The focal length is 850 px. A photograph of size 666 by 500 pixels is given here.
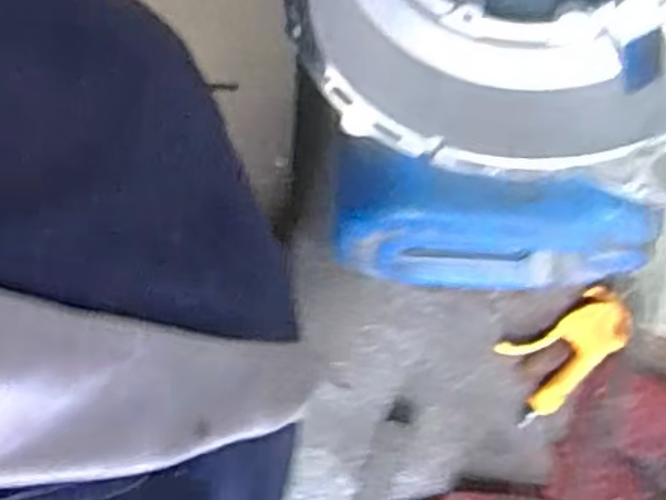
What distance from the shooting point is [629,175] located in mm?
661

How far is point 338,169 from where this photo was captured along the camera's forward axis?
0.686 meters

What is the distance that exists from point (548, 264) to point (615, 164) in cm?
17.5

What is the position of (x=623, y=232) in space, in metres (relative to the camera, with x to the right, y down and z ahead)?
(0.240, -0.015, 0.701)

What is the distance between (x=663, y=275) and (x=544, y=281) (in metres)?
0.149

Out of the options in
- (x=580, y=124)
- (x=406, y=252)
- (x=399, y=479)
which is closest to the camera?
(x=580, y=124)

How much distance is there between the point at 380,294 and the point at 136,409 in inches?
27.86

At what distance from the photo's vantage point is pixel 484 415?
88.1 centimetres

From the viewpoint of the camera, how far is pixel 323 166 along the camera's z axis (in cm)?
69.0

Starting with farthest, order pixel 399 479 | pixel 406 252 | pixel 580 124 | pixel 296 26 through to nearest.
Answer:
pixel 399 479, pixel 406 252, pixel 580 124, pixel 296 26

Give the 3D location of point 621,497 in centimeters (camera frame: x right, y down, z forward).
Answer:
(28.8, 24.7, 85.0)

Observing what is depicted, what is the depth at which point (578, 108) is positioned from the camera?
2.183 ft

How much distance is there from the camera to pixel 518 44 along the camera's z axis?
2.287 ft

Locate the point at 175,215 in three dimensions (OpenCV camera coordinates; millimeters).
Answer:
(-47, -10, 258)

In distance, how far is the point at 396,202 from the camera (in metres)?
0.691

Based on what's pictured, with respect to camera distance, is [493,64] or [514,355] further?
[514,355]

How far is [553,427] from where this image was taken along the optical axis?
869 millimetres

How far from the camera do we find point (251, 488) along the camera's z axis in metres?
0.318

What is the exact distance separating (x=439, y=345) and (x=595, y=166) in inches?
12.26

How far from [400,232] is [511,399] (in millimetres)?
269

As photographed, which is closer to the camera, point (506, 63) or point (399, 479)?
point (506, 63)

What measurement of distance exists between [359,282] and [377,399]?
0.125 metres

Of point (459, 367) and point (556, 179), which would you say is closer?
point (556, 179)
